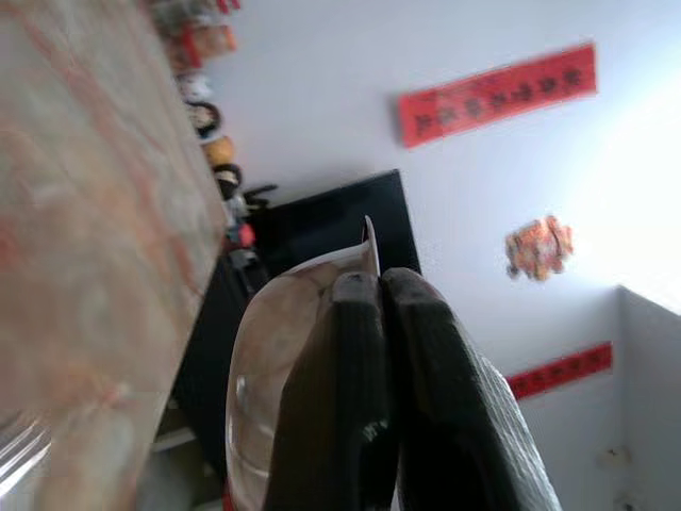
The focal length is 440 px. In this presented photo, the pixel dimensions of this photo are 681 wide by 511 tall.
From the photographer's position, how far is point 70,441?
22.2cm

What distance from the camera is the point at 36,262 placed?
0.816 ft

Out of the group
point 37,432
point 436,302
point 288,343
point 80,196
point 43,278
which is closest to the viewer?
point 436,302

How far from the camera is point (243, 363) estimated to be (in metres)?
0.131

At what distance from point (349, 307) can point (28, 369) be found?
21.7cm

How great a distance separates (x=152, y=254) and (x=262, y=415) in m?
0.357

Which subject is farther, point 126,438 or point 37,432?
point 126,438

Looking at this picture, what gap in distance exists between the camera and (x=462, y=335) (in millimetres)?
68

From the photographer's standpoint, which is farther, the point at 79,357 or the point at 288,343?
the point at 79,357

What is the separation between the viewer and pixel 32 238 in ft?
0.830

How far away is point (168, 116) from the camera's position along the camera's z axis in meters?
0.733

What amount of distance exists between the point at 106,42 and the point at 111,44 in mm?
12

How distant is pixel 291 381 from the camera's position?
67mm

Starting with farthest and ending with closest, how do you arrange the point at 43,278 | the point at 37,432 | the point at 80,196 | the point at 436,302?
the point at 80,196
the point at 43,278
the point at 37,432
the point at 436,302

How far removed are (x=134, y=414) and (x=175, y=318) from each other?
151mm

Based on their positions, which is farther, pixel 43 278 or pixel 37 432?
pixel 43 278

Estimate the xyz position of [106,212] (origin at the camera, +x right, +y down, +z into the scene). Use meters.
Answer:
(-0.200, -0.037, 0.361)

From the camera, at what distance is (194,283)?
539 mm

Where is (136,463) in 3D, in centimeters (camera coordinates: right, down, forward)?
(-13.3, 13.2, 27.4)

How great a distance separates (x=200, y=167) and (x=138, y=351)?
0.548 meters

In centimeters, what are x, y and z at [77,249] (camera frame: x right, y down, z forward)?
(-18.4, -0.5, 29.6)

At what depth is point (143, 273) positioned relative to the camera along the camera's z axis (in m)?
0.392

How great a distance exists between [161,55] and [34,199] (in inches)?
27.37
